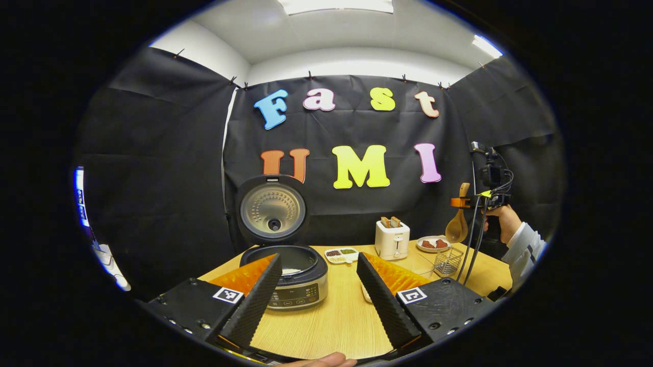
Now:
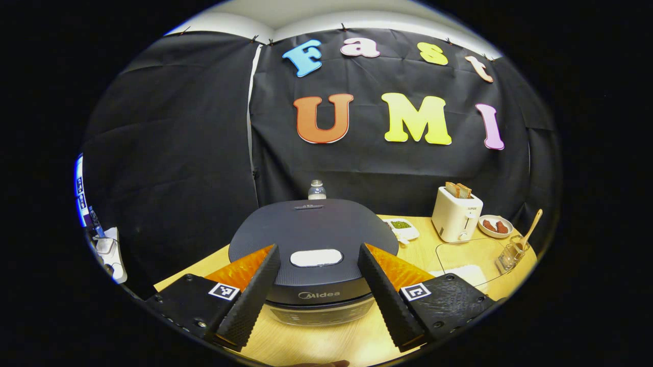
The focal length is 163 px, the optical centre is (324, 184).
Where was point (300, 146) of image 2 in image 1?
hidden
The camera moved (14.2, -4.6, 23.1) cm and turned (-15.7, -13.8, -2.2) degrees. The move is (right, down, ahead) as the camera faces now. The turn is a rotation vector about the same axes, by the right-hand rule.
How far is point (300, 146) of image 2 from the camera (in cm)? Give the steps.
Same point in image 1: hidden, so can't triangulate
Depth by eye ≈ 78.7 cm
